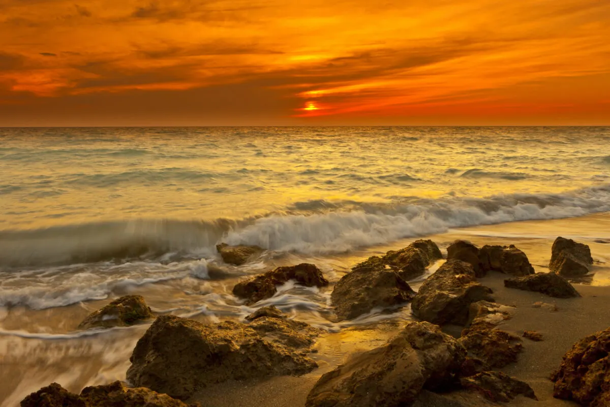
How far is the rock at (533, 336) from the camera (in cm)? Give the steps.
Opposite edges: (523, 332), (543, 339)
Actual size ≈ 17.7 cm
Apparent size = √((543 − 523)² + (339 − 332)²) = 21 px
Focal length ≈ 440 px
Depth = focal length × actual size ÷ apparent size = 440 × 17.7 ÷ 21 = 370.9 cm
